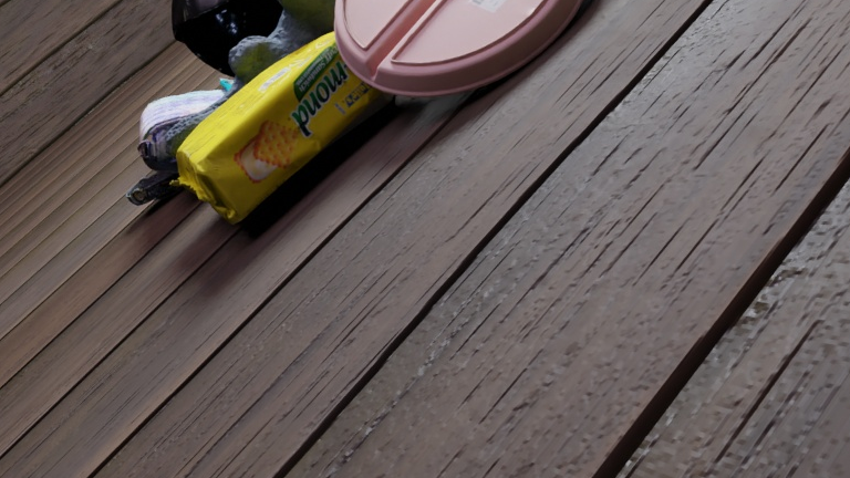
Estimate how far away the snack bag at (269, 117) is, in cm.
95.2
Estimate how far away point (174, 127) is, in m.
1.185
